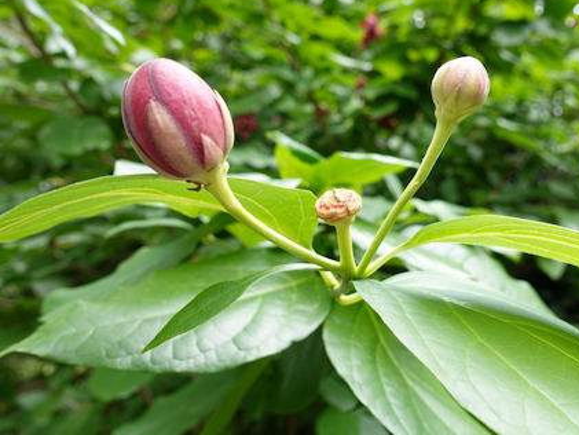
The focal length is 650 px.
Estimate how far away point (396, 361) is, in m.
0.160
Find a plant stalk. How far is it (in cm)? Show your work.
Position in the image: (409, 190)
Endpoints: (356, 277), (450, 123)
Apparent size = √((450 - 356)² + (277 - 123)²) = 180 px
True size ≈ 4.2 cm
Depth = focal length · true size / apparent size = 650 · 4.2 / 180 = 15.2 cm
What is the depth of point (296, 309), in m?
0.171
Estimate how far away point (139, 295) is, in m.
0.182
